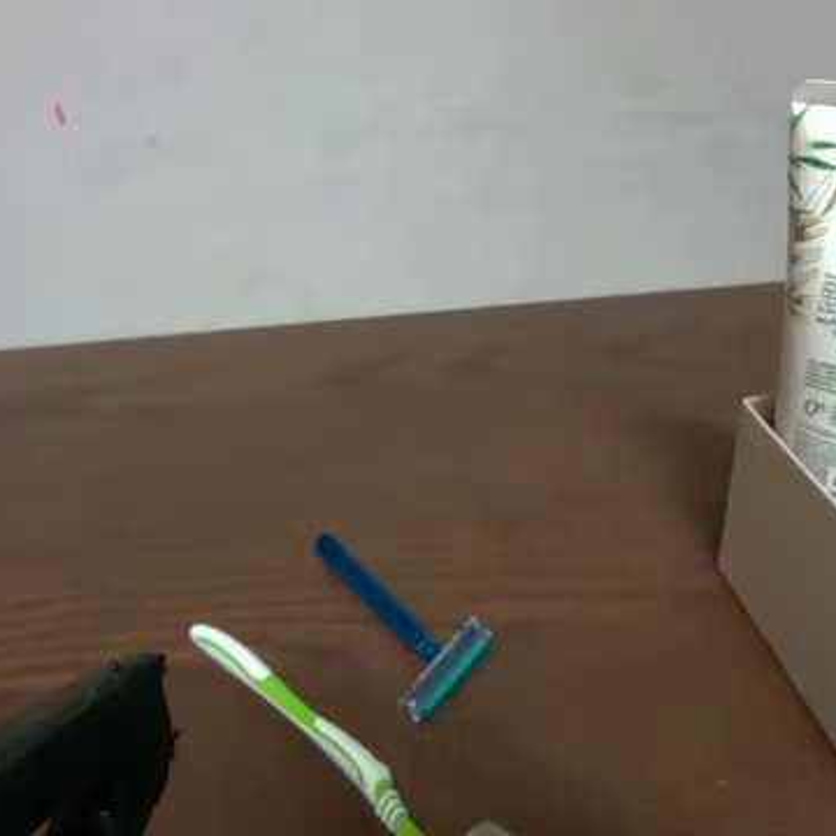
I want a half-size crop that includes the toothbrush at (x=221, y=649). Which half do I discard, right or left? Return JSON.
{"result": "right"}

Which half of the photo could you skip when looking for the toothbrush at (x=221, y=649), right or left? Return JSON.
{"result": "right"}

